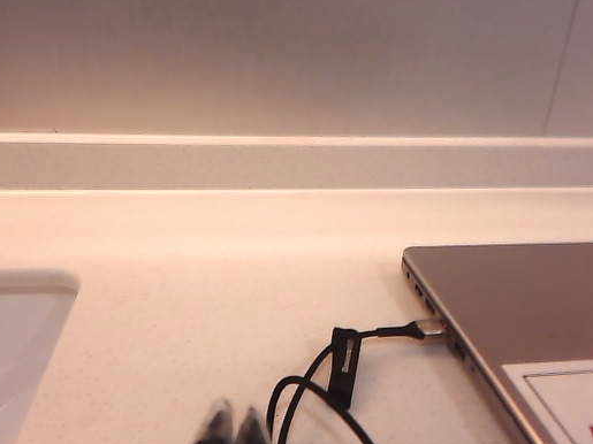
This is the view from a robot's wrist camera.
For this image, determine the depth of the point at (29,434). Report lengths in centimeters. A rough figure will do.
24 cm
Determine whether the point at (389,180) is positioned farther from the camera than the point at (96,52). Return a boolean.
True
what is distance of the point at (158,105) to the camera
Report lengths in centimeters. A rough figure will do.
49 cm
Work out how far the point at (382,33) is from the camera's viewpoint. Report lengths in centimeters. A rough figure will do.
49 cm
